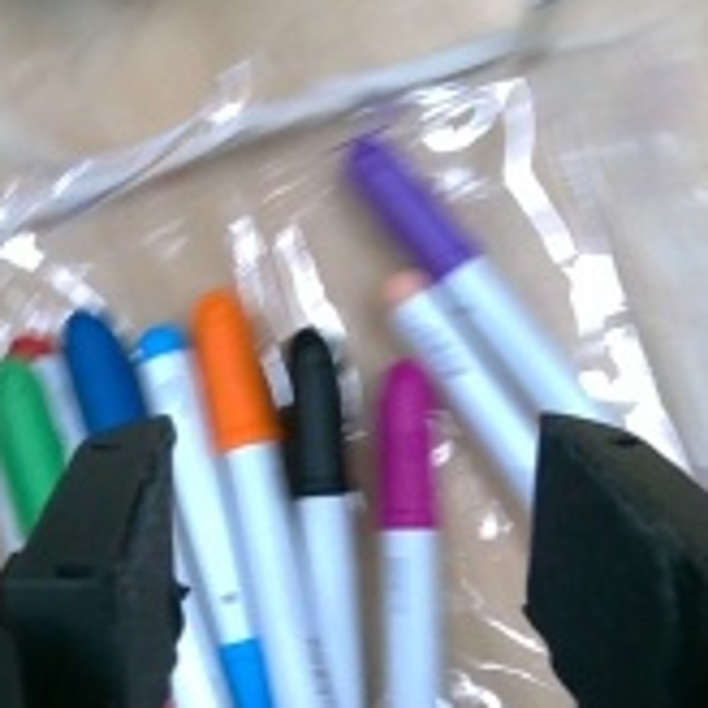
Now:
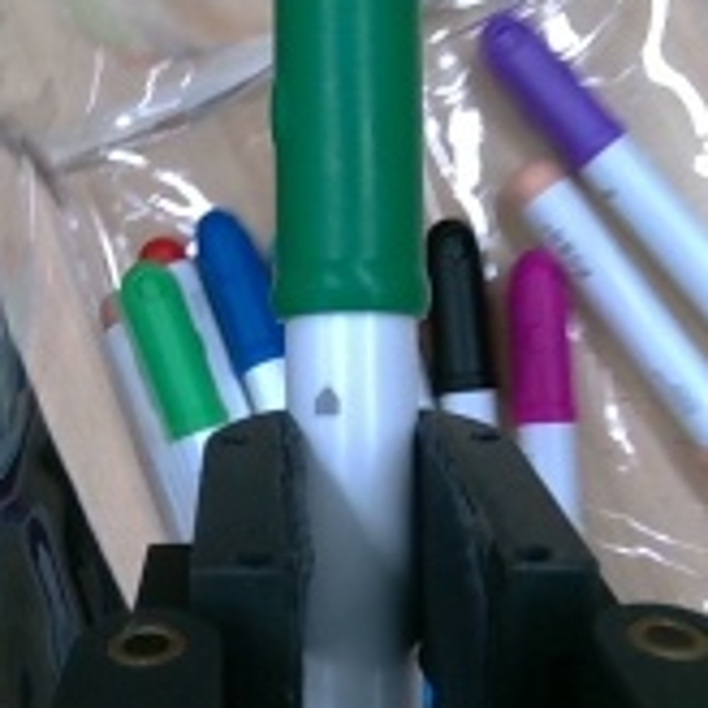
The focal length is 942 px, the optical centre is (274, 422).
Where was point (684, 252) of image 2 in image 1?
[535, 368]
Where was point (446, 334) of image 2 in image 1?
[303, 438]
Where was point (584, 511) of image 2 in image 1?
[451, 619]
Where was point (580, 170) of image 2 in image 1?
[436, 286]
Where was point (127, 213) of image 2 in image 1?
out of view
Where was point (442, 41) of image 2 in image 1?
[311, 157]
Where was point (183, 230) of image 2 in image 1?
[49, 329]
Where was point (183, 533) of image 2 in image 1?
hidden
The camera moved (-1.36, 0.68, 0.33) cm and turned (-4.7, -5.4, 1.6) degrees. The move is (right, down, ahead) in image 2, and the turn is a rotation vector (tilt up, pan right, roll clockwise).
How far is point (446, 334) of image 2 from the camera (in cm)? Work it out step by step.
In image 1: (303, 438)
Lens distortion: small
Corrected for the turn = (303, 438) rotated by (4.7, 5.4, -1.6) degrees = (392, 358)
Parallax in x = 392 − 446 = -54 px
Pixels from centre = 392 − 274 = 118 px
Depth = (focal length × move right − pixels from centre × move ahead) ÷ parallax = (942 × (-1.36) − 118 × 0.33) ÷ (-54) = (-1281.12 − 38.94) ÷ (-54) = -1320.06 ÷ (-54) = 24.4 cm
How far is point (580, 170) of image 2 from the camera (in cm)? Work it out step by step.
In image 1: (436, 286)
Lens distortion: small
Corrected for the turn = (436, 286) rotated by (4.7, 5.4, -1.6) degrees = (527, 196)
Parallax in x = 527 − 580 = -53 px
Pixels from centre = 527 − 274 = 253 px
Depth = (focal length × move right − pixels from centre × move ahead) ÷ parallax = (942 × (-1.36) − 253 × 0.33) ÷ (-53) = (-1281.12 − 83.49) ÷ (-53) = -1364.61 ÷ (-53) = 25.7 cm
